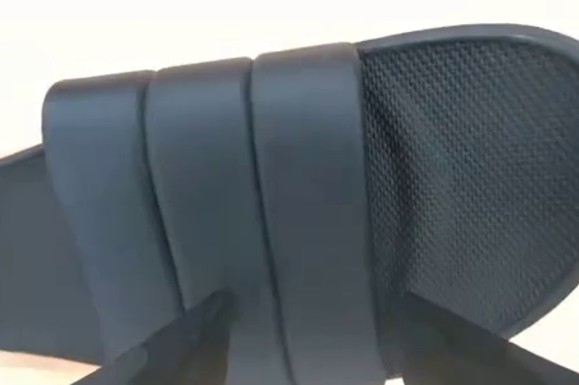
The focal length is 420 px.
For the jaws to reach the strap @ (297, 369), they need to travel 0.2 inches to the left, 0.9 inches down and 0.1 inches forward.
